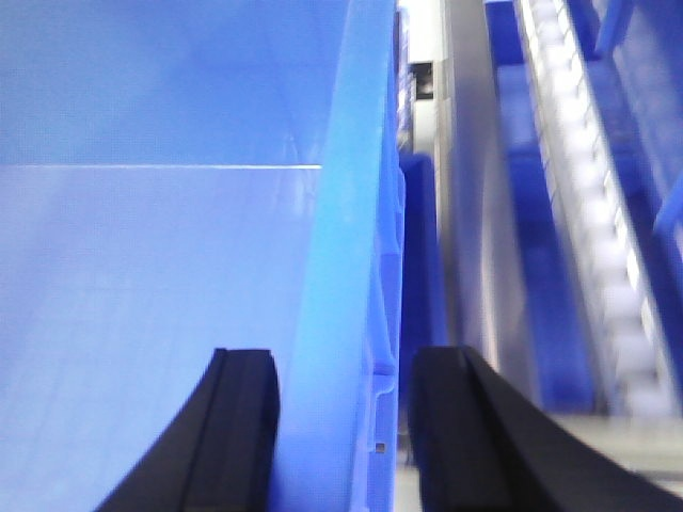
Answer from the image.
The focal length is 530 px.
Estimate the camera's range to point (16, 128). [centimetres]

34 centimetres

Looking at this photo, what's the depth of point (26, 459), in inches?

11 inches

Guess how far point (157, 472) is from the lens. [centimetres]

7 centimetres

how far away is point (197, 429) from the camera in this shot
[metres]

0.08 metres

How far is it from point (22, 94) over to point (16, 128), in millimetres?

39 millimetres

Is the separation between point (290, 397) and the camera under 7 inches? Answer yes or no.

Yes

